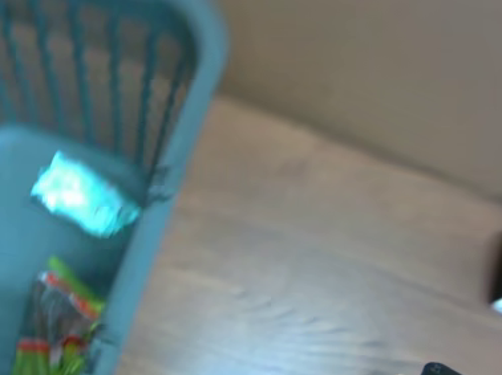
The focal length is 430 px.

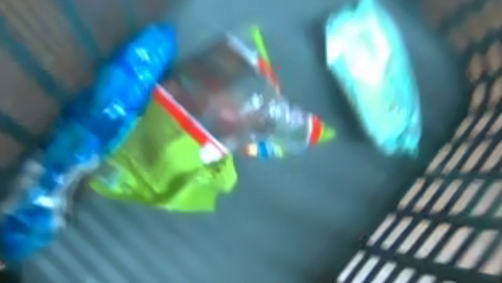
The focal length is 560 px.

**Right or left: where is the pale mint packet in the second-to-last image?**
Left

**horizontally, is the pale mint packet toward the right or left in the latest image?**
Right

